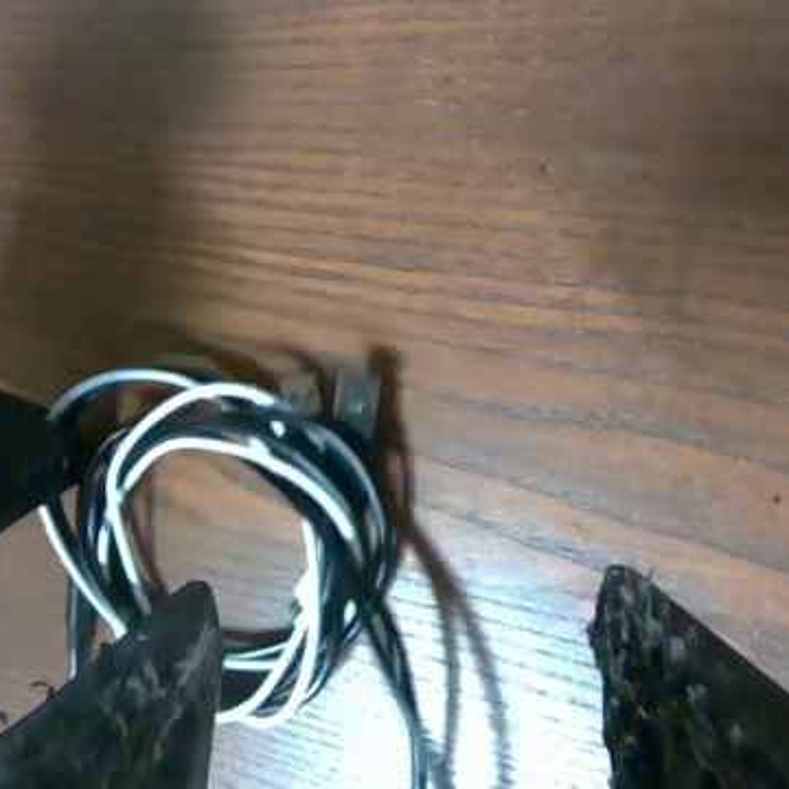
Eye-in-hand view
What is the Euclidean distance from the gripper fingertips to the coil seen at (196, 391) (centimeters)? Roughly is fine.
15 cm away.
